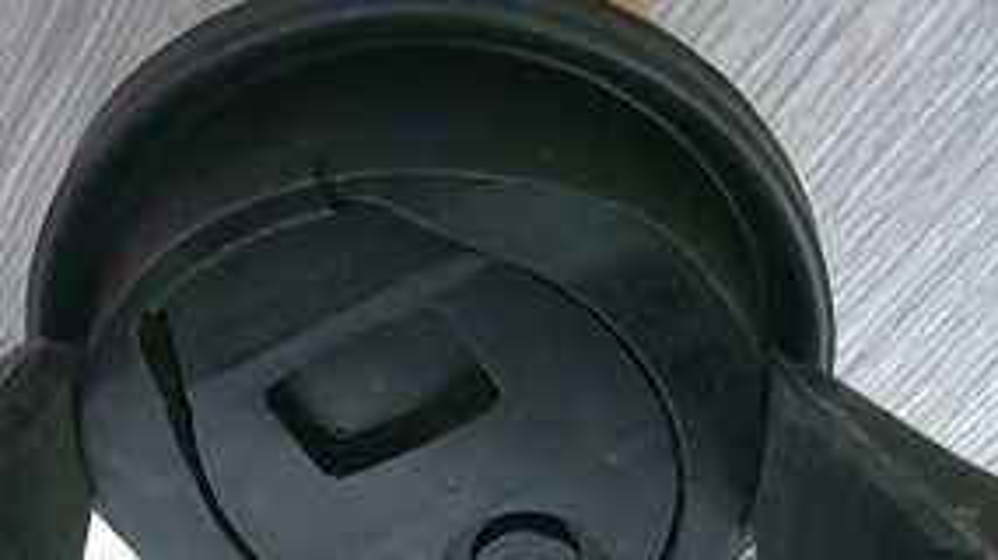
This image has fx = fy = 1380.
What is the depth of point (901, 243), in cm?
24.5
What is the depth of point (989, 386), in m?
0.260
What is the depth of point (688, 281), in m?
0.130
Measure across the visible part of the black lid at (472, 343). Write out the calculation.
Real span ≈ 7.7 cm
Edges: (76, 165), (756, 471)
Span in the image = √((756 - 76)² + (471 - 165)²) = 746 px
